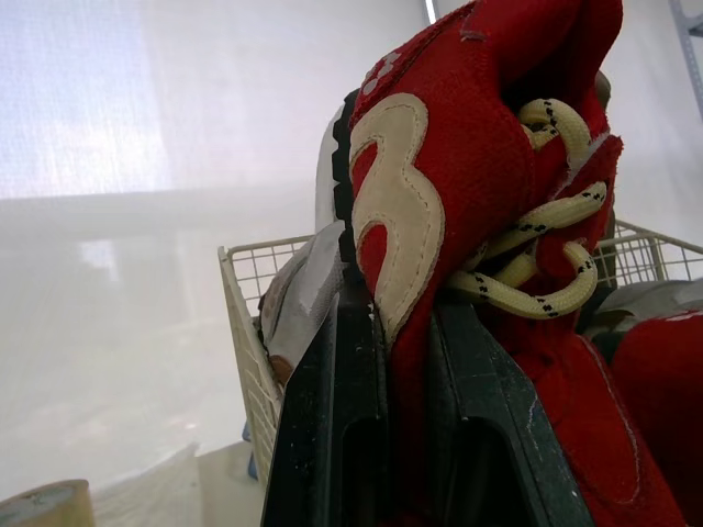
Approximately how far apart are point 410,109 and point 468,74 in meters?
0.012

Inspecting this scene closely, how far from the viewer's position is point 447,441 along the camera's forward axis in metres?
0.062

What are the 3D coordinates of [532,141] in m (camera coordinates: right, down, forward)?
(0.035, -0.023, 0.084)

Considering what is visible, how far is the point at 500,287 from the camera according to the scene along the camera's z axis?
0.079 meters

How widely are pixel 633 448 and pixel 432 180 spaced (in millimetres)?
71

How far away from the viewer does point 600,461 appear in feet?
0.284

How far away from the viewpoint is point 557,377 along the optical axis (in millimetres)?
90

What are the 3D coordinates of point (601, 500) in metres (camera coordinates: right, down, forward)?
(0.047, 0.045, 0.081)

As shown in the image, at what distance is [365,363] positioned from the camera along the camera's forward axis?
0.063 m

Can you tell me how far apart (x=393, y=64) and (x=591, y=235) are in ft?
0.187

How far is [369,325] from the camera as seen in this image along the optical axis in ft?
0.222

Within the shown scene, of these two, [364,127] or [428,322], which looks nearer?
[428,322]

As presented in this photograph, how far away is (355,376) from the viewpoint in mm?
62

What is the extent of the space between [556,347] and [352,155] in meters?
0.061

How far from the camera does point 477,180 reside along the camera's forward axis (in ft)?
0.238

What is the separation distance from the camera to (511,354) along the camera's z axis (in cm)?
8.5

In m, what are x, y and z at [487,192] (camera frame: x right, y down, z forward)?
(0.022, -0.011, 0.073)

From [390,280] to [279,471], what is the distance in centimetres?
3.4

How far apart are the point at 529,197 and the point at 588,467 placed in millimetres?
54

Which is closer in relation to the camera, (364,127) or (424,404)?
(424,404)

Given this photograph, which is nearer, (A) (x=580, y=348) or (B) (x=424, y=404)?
(B) (x=424, y=404)
